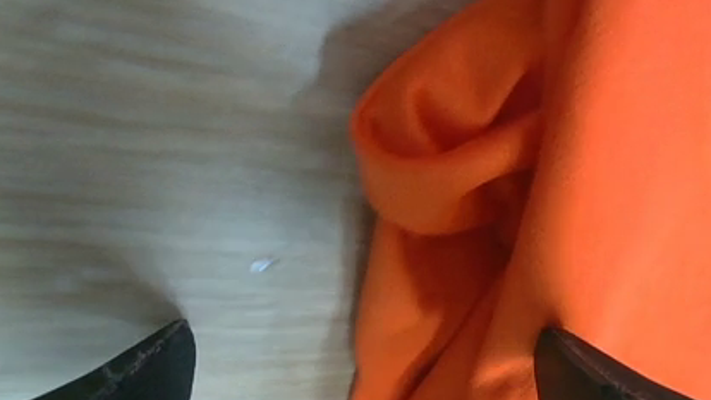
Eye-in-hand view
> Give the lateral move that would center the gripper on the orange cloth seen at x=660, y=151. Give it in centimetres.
6.1 cm right
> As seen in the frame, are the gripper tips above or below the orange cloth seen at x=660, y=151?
below
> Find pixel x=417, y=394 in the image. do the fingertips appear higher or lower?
higher
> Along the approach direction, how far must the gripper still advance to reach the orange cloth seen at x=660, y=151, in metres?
0.024 m
